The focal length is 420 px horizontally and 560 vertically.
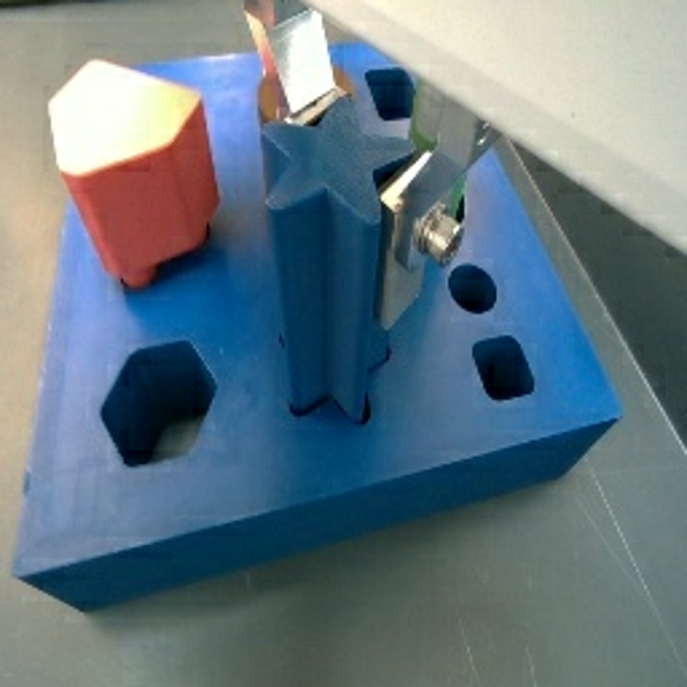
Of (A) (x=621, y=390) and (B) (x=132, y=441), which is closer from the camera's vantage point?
(B) (x=132, y=441)

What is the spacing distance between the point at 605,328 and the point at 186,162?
24.3 centimetres

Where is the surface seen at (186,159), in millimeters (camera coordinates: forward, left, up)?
(164, 59, 54)

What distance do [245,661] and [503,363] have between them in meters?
0.148

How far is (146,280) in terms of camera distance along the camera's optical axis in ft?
0.606

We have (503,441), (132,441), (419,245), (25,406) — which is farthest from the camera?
(25,406)

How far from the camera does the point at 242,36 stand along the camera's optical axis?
377mm

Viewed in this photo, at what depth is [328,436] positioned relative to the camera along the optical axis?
160mm

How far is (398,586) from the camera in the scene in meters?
0.185

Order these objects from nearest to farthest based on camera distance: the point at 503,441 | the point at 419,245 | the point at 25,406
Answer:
the point at 419,245 < the point at 503,441 < the point at 25,406

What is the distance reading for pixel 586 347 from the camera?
0.184 metres

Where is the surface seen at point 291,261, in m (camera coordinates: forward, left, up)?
(0.119, 0.013, 0.017)

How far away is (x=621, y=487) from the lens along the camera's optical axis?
209 millimetres

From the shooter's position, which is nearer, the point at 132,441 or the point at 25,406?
the point at 132,441

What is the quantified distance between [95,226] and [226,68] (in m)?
0.144

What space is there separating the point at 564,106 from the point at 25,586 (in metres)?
0.230

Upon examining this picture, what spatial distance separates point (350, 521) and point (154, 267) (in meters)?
0.120

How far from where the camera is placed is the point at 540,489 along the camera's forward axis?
20.7cm

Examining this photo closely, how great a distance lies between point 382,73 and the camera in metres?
0.281

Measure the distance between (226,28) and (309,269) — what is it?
13.37 inches

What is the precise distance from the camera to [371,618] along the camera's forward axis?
17.9 centimetres

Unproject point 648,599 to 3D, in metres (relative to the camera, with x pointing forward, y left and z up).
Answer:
(0.187, -0.141, -0.087)

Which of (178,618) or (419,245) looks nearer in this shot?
(419,245)
